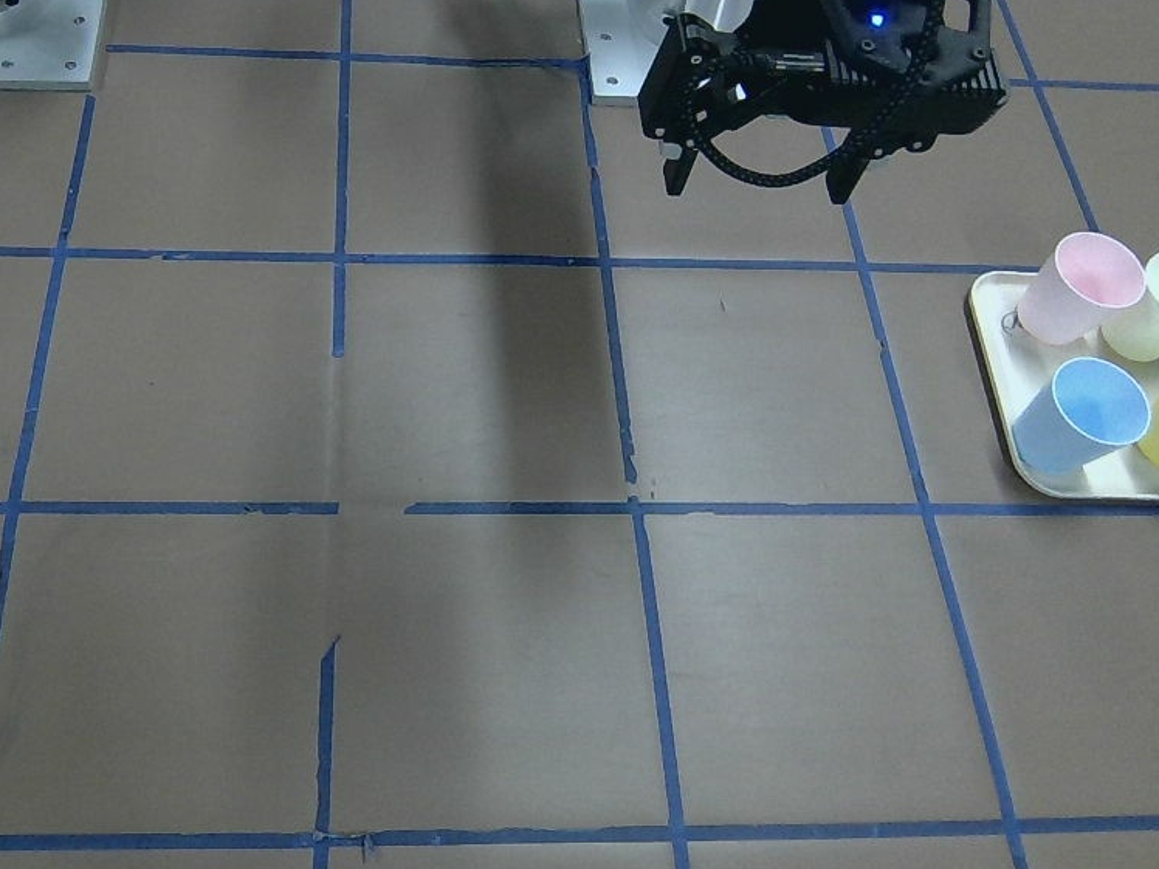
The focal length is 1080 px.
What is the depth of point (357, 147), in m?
1.031
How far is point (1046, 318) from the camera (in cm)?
93.6
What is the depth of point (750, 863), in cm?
73.8
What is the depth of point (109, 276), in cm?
94.8
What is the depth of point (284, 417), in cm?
88.8
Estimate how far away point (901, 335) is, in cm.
95.2
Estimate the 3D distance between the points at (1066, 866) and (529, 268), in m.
0.598
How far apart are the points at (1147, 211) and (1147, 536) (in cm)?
35.1
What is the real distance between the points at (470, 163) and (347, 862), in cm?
61.3
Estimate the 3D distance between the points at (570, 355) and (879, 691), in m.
0.352
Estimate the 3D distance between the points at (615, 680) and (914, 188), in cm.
57.2
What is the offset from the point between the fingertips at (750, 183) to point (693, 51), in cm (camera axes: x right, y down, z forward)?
-5.5, -4.8, -9.2
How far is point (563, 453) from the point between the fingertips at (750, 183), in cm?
34.1
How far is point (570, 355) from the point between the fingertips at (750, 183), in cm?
35.2
